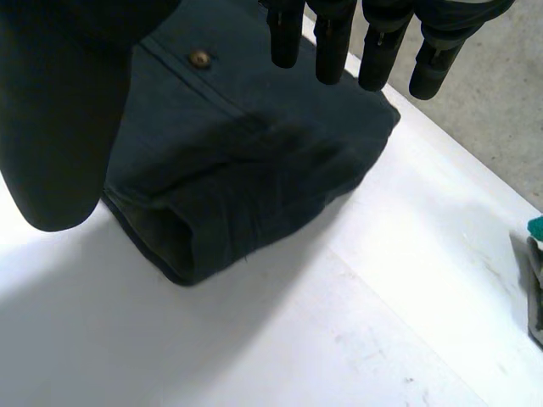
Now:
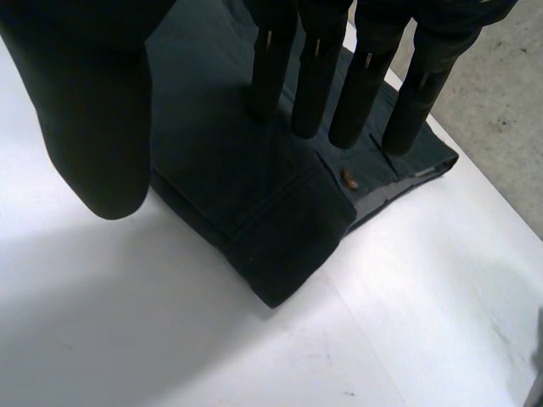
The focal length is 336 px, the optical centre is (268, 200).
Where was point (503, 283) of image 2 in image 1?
[479, 221]
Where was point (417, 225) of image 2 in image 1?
[401, 190]
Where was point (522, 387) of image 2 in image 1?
[521, 312]
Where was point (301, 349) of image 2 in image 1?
[358, 354]
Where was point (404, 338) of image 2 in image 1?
[429, 306]
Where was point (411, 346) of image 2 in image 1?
[437, 311]
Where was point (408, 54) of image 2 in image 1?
hidden
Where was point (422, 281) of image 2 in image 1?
[423, 243]
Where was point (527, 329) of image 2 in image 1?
[507, 257]
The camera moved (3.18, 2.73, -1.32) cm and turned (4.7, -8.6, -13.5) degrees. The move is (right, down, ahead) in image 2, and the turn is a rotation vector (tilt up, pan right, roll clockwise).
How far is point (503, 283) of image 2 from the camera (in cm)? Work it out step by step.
Same point in image 1: (479, 221)
Lens distortion: small
Corrected for the turn = (479, 221) rotated by (-4.7, 8.6, 13.5) degrees = (545, 315)
Shift in x = 545 - 503 = 42 px
Pixels from centre = 545 - 268 = 277 px
Depth = (focal length * move right - pixels from centre * move ahead) / shift = (336 * 3.18 - 277 * (-1.32)) / 42 = (1068.48 - (-365.64)) / 42 = 1434.12 / 42 = 34.1 cm
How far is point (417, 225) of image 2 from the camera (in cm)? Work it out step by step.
Same point in image 1: (401, 190)
Lens distortion: small
Corrected for the turn = (401, 190) rotated by (-4.7, 8.6, 13.5) degrees = (459, 258)
Shift in x = 459 - 417 = 42 px
Pixels from centre = 459 - 268 = 191 px
Depth = (focal length * move right - pixels from centre * move ahead) / shift = (336 * 3.18 - 191 * (-1.32)) / 42 = (1068.48 - (-252.12)) / 42 = 1320.6 / 42 = 31.4 cm
